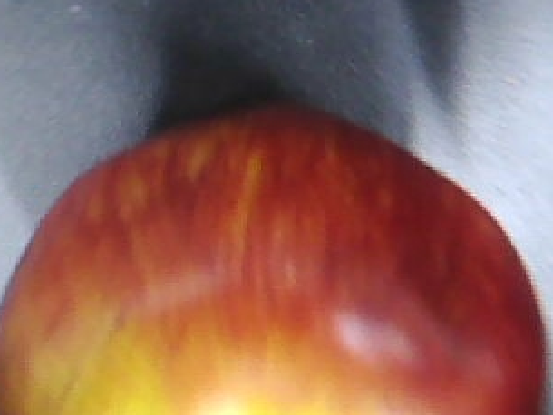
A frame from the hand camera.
Q: Given pixel (247, 144) and pixel (457, 154), return the one closer to the camera.
A: pixel (247, 144)
Q: Quick one: depth of pixel (494, 20) in metres? No need to be exact. Leave out the unit.
A: 0.14
Q: How far does pixel (494, 20) sit from pixel (232, 256) in metres? No need to be exact. Leave out the unit.
A: 0.07
Q: What is the depth value of pixel (232, 256) in metres? No need to be exact. Leave out the unit.
A: 0.09
Q: What is the depth value of pixel (455, 365) in metres? No need to be exact. Leave out the unit.
A: 0.09
